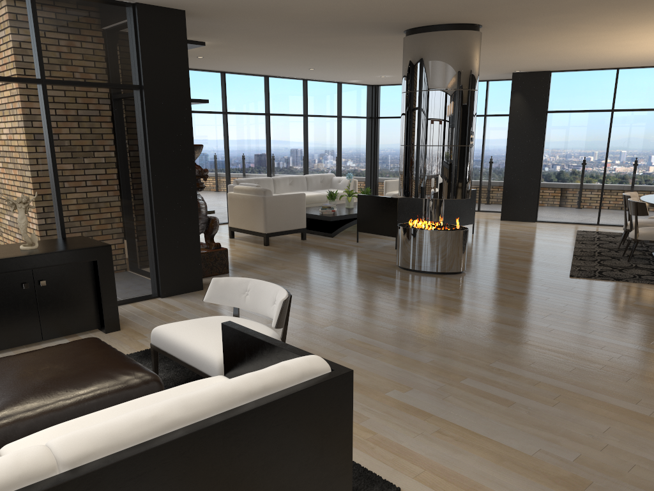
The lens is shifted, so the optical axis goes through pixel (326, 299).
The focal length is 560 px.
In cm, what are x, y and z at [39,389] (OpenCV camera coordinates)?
(-130, 41, 256)

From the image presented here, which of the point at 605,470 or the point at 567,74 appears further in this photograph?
the point at 567,74

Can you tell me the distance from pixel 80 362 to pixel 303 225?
6375 millimetres

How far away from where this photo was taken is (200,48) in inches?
298

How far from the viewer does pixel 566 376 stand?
386 centimetres

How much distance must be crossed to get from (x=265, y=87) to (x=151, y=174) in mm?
6212

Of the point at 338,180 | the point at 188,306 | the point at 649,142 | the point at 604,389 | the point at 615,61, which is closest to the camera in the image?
the point at 604,389

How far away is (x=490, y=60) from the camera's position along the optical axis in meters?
8.81

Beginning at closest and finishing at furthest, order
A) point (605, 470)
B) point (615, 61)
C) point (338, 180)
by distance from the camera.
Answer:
1. point (605, 470)
2. point (615, 61)
3. point (338, 180)

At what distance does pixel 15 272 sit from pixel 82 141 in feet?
4.77

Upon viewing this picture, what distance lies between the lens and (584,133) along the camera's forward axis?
1027cm

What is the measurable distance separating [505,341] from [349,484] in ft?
8.90

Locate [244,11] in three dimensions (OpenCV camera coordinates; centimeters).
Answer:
(-79, -276, 540)

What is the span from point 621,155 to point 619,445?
8.72 metres

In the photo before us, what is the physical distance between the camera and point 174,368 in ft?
13.0

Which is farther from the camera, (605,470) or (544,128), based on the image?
(544,128)

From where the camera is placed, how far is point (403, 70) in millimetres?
6484

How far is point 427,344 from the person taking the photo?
446cm

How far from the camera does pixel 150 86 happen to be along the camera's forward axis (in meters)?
5.25

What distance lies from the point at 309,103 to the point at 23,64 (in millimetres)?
7713

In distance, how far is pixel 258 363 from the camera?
2436mm

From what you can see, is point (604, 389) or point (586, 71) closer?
point (604, 389)

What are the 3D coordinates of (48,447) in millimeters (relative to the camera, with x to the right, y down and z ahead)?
(-734, 388, 1485)
